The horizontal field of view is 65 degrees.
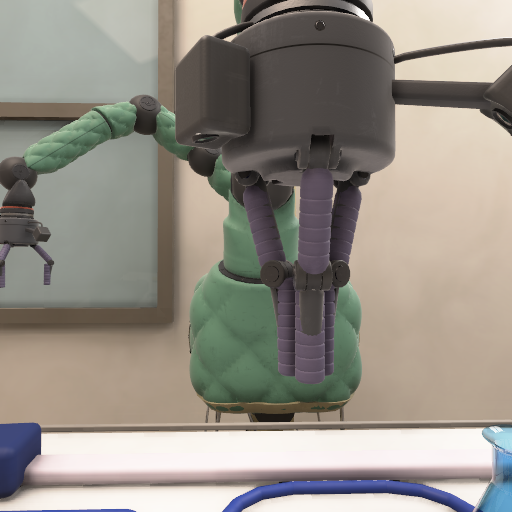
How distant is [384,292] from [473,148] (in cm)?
62.8

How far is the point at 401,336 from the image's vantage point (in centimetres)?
148.2

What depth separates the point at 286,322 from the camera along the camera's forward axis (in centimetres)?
19.6

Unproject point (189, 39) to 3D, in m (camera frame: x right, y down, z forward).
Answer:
(-0.242, -0.788, 1.473)

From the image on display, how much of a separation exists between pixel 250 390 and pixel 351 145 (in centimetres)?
64.5

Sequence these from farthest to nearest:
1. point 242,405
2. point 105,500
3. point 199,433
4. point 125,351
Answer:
point 125,351 > point 242,405 > point 199,433 > point 105,500

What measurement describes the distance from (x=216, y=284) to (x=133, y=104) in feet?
1.839

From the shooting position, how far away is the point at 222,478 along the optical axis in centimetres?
50.1

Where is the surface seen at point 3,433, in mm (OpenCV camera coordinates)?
(-318, 223, 509)

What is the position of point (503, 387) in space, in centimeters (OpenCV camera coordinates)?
(91.1, 48.4, 149.0)

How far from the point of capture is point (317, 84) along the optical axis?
15.8 centimetres

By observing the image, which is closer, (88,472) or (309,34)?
(309,34)

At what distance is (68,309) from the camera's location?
141.0 centimetres

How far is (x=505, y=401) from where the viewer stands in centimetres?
148.9

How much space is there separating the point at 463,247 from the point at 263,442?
3.926 ft

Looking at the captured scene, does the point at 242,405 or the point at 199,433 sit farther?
the point at 242,405

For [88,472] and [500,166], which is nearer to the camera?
[88,472]

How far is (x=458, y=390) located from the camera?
4.873 ft

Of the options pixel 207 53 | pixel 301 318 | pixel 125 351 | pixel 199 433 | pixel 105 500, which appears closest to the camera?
pixel 207 53

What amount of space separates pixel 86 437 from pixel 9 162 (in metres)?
0.585

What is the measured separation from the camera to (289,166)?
0.588ft

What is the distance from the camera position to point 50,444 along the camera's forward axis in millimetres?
611

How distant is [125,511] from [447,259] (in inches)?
54.28
